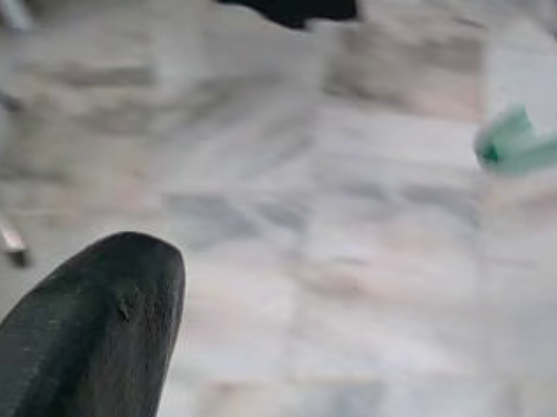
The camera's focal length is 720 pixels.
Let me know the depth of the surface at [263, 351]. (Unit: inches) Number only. 38.7
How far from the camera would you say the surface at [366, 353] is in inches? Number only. 37.3
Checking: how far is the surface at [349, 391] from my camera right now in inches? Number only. 36.1
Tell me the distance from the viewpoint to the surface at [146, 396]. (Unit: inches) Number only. 3.5
